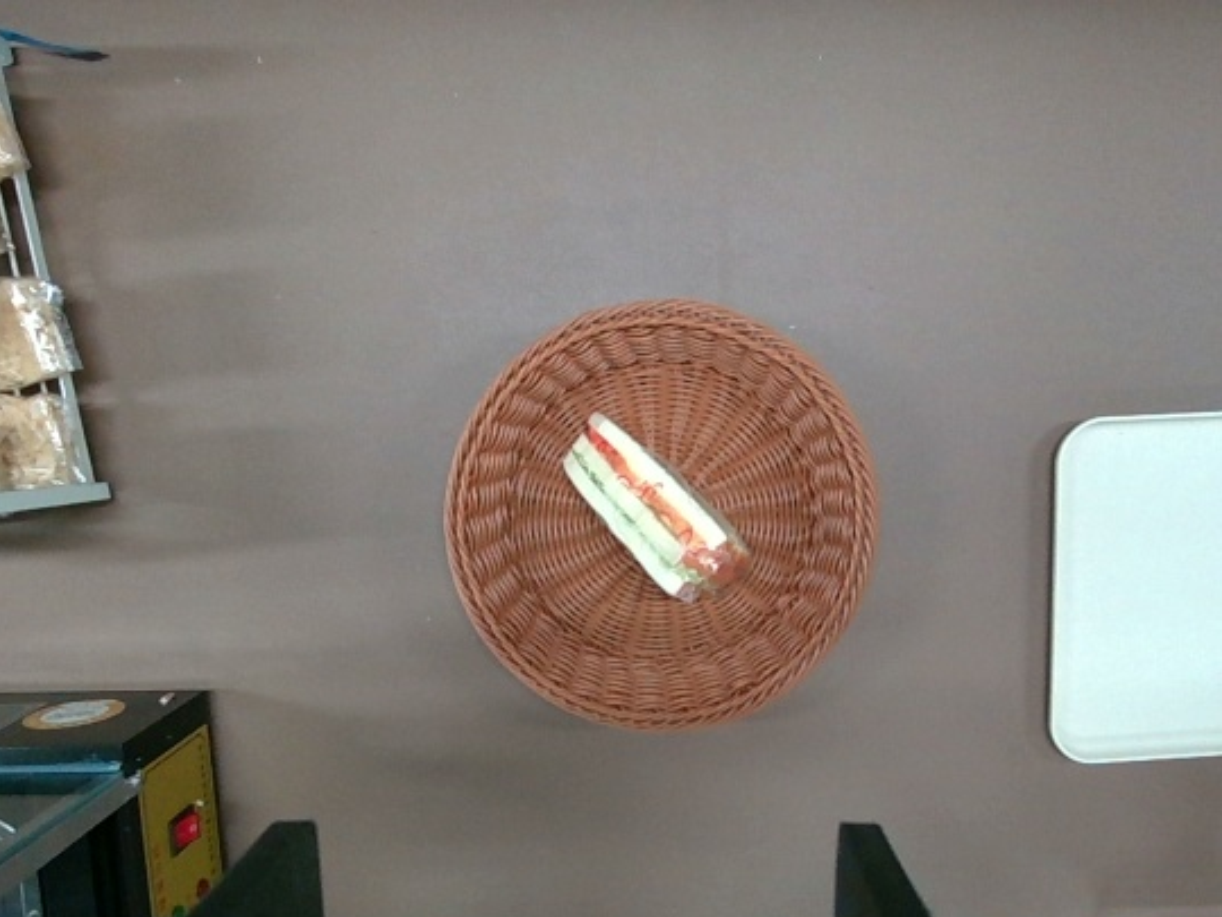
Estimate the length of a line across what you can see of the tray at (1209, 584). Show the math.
Physical size ≈ 25.3 cm
Edge pixels: (1209, 415), (1209, 755)
Size in pixels = 755 - 415 = 340 px
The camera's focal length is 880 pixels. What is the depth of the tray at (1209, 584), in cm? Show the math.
Distance from the camera = focal length × physical size / size in pixels = 880 × 25.3 / 340 = 65.5 cm
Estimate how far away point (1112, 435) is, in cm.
61.7
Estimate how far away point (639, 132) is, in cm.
58.4
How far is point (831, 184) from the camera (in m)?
0.59
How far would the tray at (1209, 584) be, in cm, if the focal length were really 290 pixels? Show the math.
Distance from the camera = focal length × physical size / size in pixels = 290 × 25.3 / 340 = 21.6 cm
